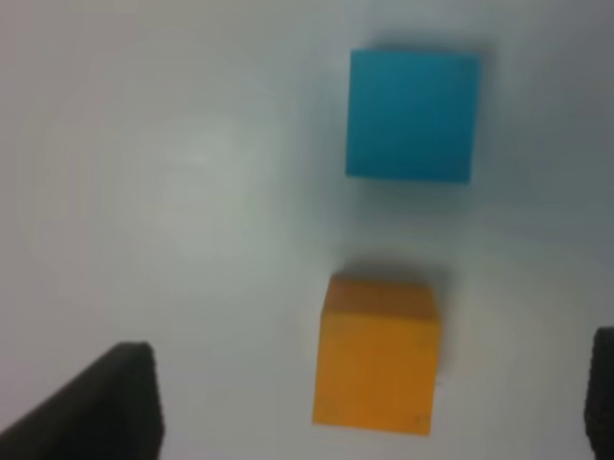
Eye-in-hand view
How far forward, along the gripper's axis, is the blue cube seen at (411, 113) from the tips of the jaws?
A) 12.6cm
B) 6.4cm
C) 9.0cm
D) 17.7cm
C)
Please tell me how far I should go up or down in the gripper's frame to center on the blue cube seen at (411, 113).
A) down by 2.3cm
B) up by 2.3cm
B)
gripper has to go left to reach the blue cube seen at (411, 113)?
A) Yes
B) No
B)
